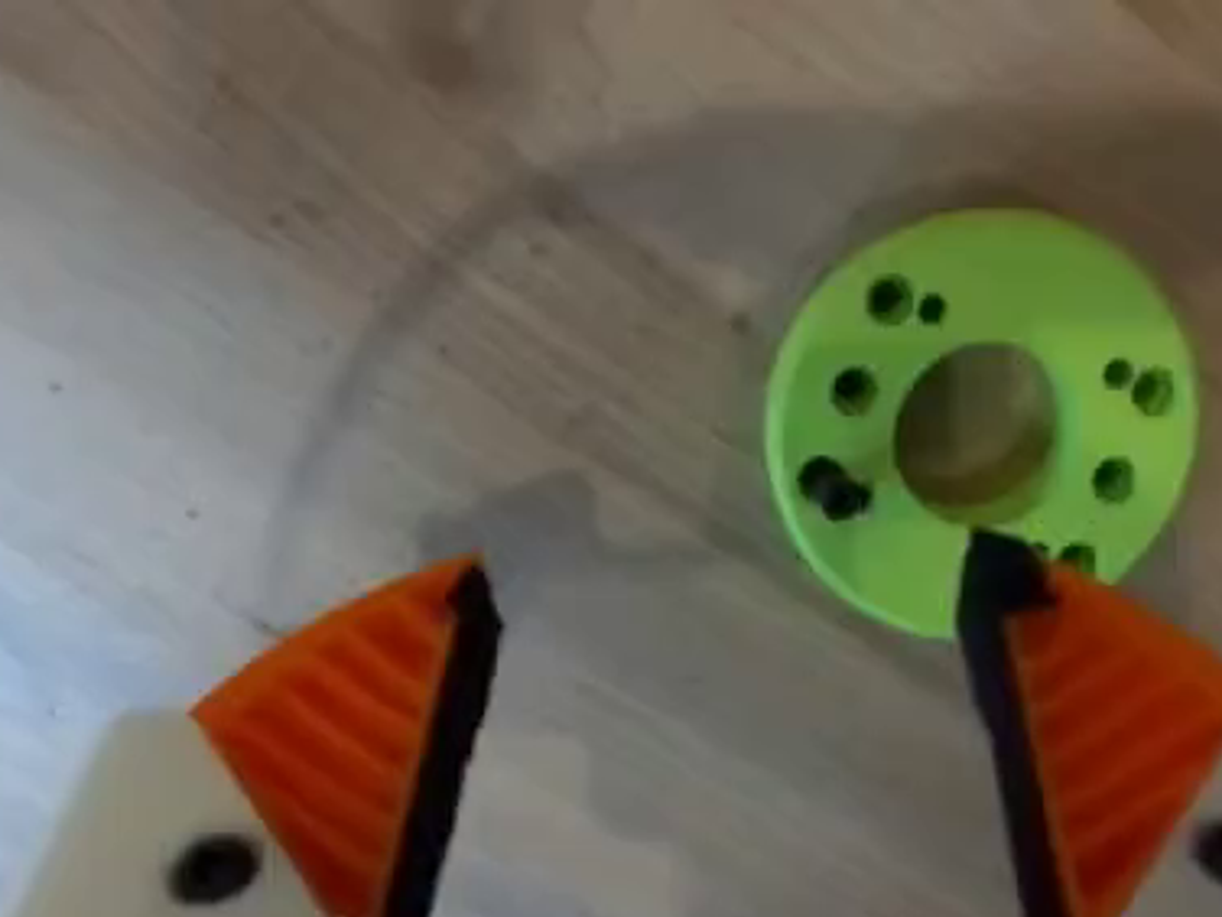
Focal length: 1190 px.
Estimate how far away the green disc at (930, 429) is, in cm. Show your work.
Physical span ≈ 9.0 cm
Endpoints: (771, 485), (1185, 342)
Span in pixels = √((1185 − 771)² + (485 − 342)²) = 438 px
Distance from the camera = focal length × physical span ÷ span in pixels = 1190 × 9.0 ÷ 438 = 24.5 cm
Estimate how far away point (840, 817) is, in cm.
28.8
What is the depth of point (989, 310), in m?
0.242
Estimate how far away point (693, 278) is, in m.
0.257
